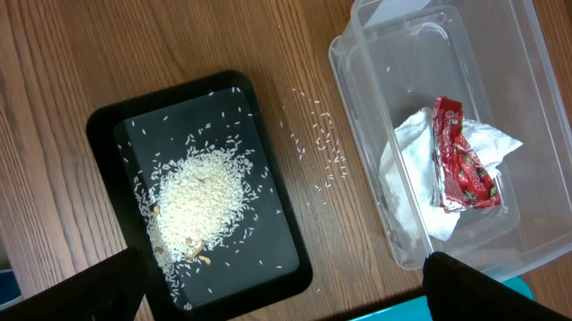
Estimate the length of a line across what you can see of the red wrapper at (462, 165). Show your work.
Actual span ≈ 12.2 cm
Edges: (455, 102), (467, 208)
Apparent span = √((467 − 455)² + (208 − 102)²) = 107 px
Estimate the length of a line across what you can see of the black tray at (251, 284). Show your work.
Actual span ≈ 19.2 cm
Edges: (120, 227), (280, 175)
Apparent span = √((280 − 120)² + (227 − 175)²) = 168 px
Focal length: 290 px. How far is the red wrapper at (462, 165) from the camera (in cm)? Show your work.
Distance from the camera = focal length × actual span ÷ apparent span = 290 × 12.2 ÷ 107 = 33.1 cm
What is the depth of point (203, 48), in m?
0.36
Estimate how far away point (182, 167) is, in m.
0.35
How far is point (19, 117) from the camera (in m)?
0.34
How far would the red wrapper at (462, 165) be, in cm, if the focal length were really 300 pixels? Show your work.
Distance from the camera = focal length × actual span ÷ apparent span = 300 × 12.2 ÷ 107 = 34.2 cm
